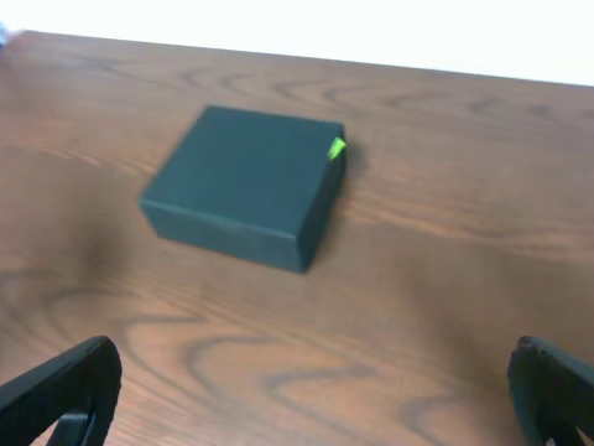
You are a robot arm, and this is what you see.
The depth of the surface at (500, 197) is 51cm.
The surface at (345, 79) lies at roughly 70cm from the camera.
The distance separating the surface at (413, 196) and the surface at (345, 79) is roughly 28cm.
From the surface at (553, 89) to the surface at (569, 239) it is 29cm.
